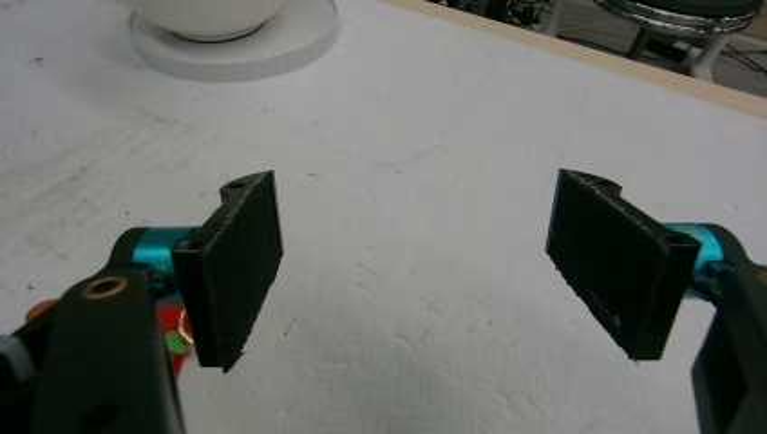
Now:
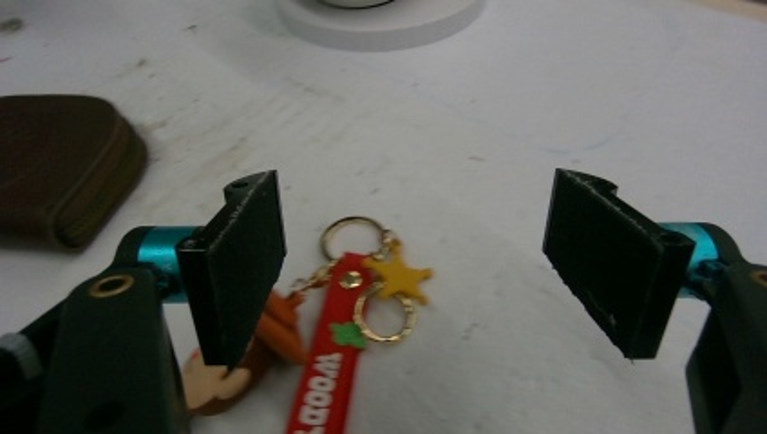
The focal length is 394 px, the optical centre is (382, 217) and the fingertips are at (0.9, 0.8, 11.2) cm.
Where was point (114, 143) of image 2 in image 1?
out of view
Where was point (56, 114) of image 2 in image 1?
out of view
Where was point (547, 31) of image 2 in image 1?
[387, 62]
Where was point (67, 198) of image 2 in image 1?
out of view
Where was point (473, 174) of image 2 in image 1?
[308, 189]
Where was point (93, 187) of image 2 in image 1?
out of view
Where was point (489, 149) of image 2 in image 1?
[326, 165]
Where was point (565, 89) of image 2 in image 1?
[397, 111]
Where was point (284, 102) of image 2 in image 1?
[133, 131]
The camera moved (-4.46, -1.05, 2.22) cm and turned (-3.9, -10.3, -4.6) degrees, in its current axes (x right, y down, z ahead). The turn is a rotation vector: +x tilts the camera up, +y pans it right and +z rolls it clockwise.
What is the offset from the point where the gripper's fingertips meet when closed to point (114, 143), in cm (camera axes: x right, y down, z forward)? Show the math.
In image 1: out of view, so can't triangulate
Depth by eye ≈ 19.1 cm
Right of the camera = (x − centre x) × depth / focal length = (114 − 382) × 19.1 / 394 = -13.0 cm
Down from the camera = (y − centre y) × depth / focal length = (143 − 217) × 19.1 / 394 = -3.6 cm
From the fingertips = (right, down, depth) − fingertips = (-13.0, -3.6, 19.1) − (0.9, 0.8, 11.2) = (-13.9, -4.4, 7.9) cm
Would the fingertips close on that exact spot? no
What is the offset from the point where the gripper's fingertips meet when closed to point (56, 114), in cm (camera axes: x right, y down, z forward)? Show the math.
In image 1: out of view, so can't triangulate
Depth by eye ≈ 20.2 cm
Right of the camera ≈ -16.9 cm
Down from the camera ≈ -5.4 cm
From the fingertips = (right, down, depth) − fingertips = (-16.9, -5.4, 20.2) − (0.9, 0.8, 11.2) = (-17.8, -6.2, 9.0) cm
Would the fingertips close on that exact spot? no
